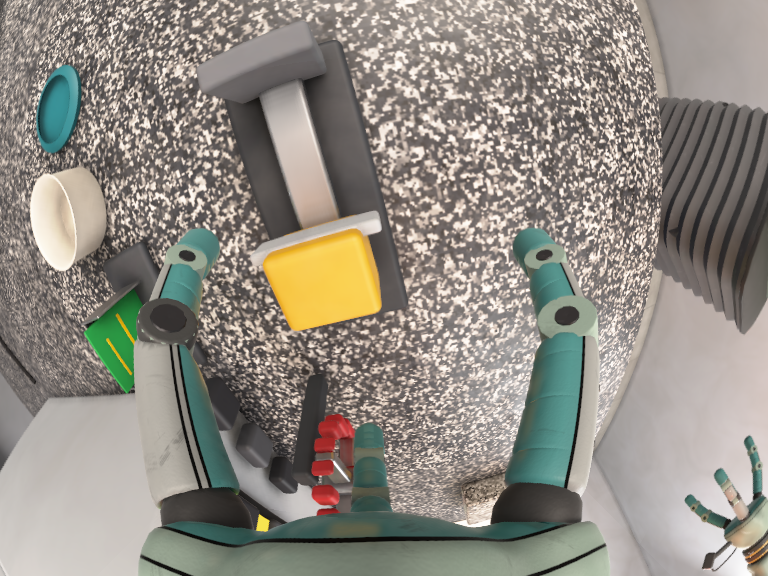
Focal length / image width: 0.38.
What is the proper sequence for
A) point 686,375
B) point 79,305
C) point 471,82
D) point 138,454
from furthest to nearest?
point 686,375
point 79,305
point 138,454
point 471,82

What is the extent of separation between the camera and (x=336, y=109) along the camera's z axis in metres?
0.20

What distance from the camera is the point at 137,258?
0.24 m

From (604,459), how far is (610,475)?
206 mm

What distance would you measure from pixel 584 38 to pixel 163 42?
0.42 m

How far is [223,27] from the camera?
0.534ft

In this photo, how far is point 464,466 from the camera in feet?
1.58

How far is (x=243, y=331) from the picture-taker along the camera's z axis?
30.9 cm

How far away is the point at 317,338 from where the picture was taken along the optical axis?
31.8cm

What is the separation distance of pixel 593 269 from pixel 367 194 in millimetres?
285

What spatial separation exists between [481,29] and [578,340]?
0.28 meters

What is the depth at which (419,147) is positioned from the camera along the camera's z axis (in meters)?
0.23

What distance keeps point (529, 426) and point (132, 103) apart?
0.38 m

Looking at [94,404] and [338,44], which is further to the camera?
[94,404]

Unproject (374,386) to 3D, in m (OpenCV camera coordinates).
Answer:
(-0.012, 0.124, 0.357)

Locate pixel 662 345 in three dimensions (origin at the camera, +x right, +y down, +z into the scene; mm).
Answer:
(1967, 406, 1388)

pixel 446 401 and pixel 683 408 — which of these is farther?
pixel 683 408

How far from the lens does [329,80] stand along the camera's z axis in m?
0.19

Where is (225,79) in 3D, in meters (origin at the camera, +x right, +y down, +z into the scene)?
(-0.095, -0.125, 0.127)

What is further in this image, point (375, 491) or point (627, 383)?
point (627, 383)

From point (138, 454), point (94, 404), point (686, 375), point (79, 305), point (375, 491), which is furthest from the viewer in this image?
point (686, 375)

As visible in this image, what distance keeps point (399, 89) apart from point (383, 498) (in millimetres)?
281

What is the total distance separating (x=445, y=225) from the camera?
0.27 metres
